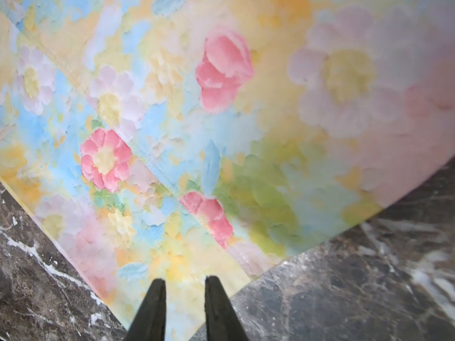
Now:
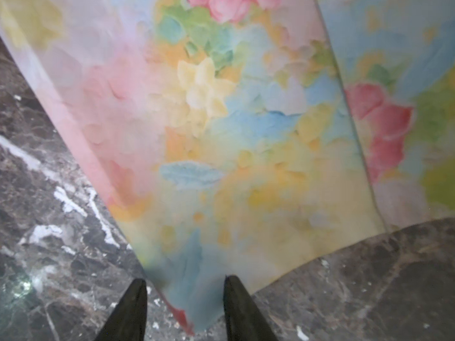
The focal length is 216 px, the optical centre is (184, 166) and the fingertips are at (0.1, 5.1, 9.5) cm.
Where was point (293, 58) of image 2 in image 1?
[147, 196]
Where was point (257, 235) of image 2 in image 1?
[179, 299]
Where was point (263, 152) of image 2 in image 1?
[159, 247]
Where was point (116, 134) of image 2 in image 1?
[92, 262]
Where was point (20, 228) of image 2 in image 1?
[86, 318]
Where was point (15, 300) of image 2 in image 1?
out of view
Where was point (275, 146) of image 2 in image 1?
[162, 243]
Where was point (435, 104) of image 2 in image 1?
[223, 194]
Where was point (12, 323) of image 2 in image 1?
out of view
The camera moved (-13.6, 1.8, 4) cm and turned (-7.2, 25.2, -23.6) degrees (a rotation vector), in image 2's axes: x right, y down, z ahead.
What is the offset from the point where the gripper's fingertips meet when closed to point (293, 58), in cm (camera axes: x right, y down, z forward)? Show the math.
Match in image 1: (147, 196)
Lens distortion: small
Without the rotation = (147, 196) rotated by (7.2, -25.2, 23.6) degrees = (31, 129)
Shift in x = 31 − 293 = -262 px
Pixels from centre = 31 − 184 = -153 px
Depth = (focal length × move right − pixels from centre × move ahead) ÷ shift = (216 × (-13.6) − (-153) × 4) ÷ (-262) = (-2937.6 − (-612)) ÷ (-262) = -2325.6 ÷ (-262) = 8.9 cm
Right of the camera ≈ 4.5 cm
Down from the camera ≈ -4.2 cm
From the fingertips = (right, down, depth) − fingertips = (4.5, -4.2, 8.9) − (0.1, 5.1, 9.5) = (4.4, -9.3, -0.6) cm
Between the fingers? no
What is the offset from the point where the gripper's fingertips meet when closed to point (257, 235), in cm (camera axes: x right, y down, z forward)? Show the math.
Match in image 1: (179, 299)
Lens distortion: small
Without the rotation = (179, 299) rotated by (7.2, -25.2, 23.6) degrees = (27, 249)
Shift in x = 27 − 257 = -230 px
Pixels from centre = 27 − 184 = -157 px
Depth = (focal length × move right − pixels from centre × move ahead) ÷ shift = (216 × (-13.6) − (-157) × 4) ÷ (-230) = (-2937.6 − (-628)) ÷ (-230) = -2309.6 ÷ (-230) = 10.0 cm
Right of the camera ≈ 3.4 cm
Down from the camera ≈ 3.0 cm
From the fingertips = (right, down, depth) − fingertips = (3.4, 3.0, 10.0) − (0.1, 5.1, 9.5) = (3.3, -2.1, 0.5) cm
Between the fingers? maybe
